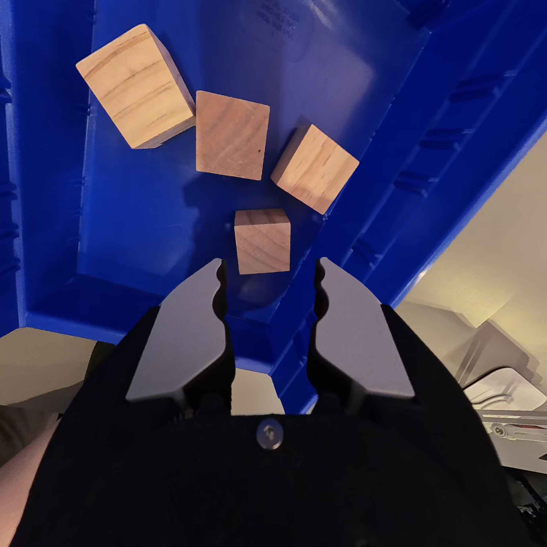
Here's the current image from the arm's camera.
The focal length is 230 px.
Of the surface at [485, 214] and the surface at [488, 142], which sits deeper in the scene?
The surface at [485, 214].
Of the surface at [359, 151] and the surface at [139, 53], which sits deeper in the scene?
The surface at [359, 151].
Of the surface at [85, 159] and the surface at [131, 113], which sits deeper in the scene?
The surface at [85, 159].
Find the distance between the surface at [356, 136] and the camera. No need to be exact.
17 centimetres.
